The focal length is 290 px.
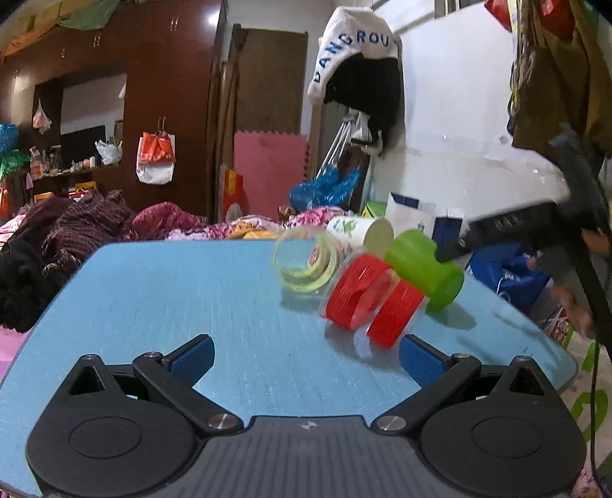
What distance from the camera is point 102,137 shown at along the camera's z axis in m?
2.051

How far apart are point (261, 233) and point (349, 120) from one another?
4.111 ft

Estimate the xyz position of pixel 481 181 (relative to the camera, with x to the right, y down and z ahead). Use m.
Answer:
(0.584, -0.302, 0.784)

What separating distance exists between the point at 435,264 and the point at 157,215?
1.119 metres

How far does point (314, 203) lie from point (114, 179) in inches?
73.66

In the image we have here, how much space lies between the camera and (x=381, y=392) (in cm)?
19.1

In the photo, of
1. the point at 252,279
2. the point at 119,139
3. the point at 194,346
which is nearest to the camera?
the point at 194,346

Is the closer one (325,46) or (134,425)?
(134,425)

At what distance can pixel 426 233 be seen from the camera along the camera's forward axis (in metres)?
0.799

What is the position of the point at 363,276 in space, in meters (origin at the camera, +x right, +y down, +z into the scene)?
(0.044, 0.004, 0.220)

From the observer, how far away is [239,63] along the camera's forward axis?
2245 mm

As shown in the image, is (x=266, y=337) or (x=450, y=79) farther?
(x=450, y=79)

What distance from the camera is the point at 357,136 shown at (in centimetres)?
142.4

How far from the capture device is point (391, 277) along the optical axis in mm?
225

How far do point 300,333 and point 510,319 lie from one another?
277mm

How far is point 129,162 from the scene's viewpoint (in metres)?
1.994

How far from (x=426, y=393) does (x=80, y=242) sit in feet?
3.498

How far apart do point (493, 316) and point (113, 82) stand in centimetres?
343.2

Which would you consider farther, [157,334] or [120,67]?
[120,67]

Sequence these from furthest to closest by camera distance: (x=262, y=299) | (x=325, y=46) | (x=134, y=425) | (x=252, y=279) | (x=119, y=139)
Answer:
1. (x=119, y=139)
2. (x=325, y=46)
3. (x=252, y=279)
4. (x=262, y=299)
5. (x=134, y=425)

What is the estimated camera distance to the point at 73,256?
701 millimetres

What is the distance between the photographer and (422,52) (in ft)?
3.147

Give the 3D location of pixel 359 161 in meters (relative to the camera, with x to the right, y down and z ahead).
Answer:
(0.325, -0.680, 1.640)
